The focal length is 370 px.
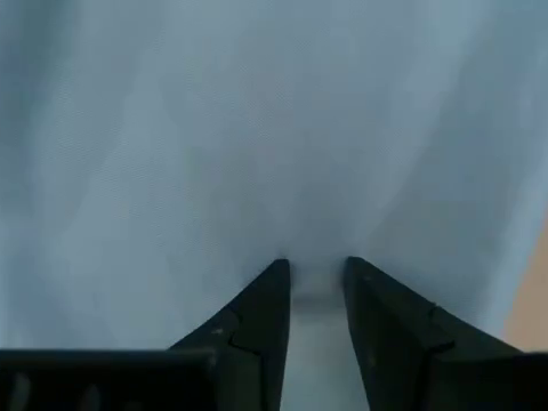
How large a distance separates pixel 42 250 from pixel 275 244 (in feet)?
0.206

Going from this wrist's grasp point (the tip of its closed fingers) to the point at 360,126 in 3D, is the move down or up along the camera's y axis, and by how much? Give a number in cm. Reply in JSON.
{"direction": "up", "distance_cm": 4.1}

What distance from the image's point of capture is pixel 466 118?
0.095 m

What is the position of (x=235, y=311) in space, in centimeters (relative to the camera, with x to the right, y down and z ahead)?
(-0.7, 2.0, 7.0)

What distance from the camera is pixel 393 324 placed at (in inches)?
2.68

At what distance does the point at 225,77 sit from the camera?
0.092m

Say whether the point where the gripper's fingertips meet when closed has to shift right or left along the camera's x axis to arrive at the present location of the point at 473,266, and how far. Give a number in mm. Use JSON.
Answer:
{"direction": "right", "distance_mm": 46}

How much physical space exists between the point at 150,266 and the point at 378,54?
0.082 metres

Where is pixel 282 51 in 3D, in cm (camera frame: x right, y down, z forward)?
(0.2, -3.8, 9.1)

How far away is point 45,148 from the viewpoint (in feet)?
0.308

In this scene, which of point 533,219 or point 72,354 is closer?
point 72,354

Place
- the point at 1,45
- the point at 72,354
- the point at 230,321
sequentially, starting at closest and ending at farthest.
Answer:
the point at 72,354, the point at 230,321, the point at 1,45

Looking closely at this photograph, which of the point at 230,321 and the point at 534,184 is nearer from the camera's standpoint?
the point at 230,321

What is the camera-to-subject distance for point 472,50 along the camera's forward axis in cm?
9.2

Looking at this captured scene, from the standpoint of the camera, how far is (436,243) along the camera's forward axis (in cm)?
10.3

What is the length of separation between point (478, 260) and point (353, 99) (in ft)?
0.191

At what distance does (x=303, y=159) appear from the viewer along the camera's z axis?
0.097 meters

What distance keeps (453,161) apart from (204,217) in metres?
0.068

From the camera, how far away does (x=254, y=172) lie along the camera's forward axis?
9.7cm

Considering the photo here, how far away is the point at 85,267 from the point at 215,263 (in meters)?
0.035

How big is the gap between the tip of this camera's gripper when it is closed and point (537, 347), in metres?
0.074

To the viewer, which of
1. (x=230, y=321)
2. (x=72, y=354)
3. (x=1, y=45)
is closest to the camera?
(x=72, y=354)

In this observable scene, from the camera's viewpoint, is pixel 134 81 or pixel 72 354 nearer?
pixel 72 354

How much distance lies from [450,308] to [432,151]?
0.155 feet

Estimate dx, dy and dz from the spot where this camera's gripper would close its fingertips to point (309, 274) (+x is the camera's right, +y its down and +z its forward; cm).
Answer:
(-0.1, -0.1, -0.5)

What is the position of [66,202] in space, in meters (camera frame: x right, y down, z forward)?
(-0.054, -0.001, 0.097)

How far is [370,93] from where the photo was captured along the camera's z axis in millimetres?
94
